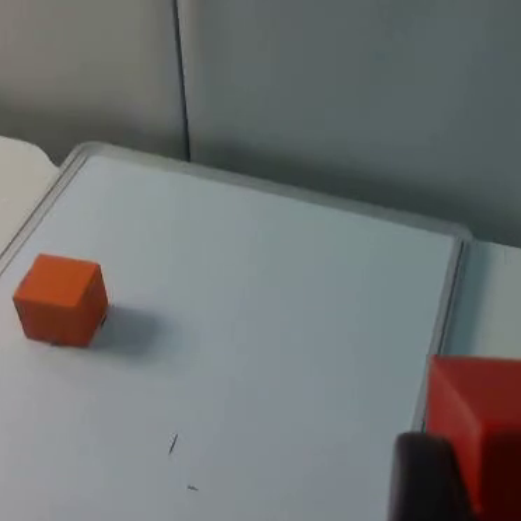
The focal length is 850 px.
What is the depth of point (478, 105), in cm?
72.3
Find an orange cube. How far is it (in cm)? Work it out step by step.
Location: (60, 301)
Edges: (14, 293), (106, 308)
Size in pixels = √((106 - 14)² + (308 - 293)²) = 93 px
Actual size ≈ 7.5 cm
Depth = focal length · actual size / size in pixels = 850 · 7.5 / 93 = 68.5 cm
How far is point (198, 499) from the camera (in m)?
0.591
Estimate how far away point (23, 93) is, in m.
0.877
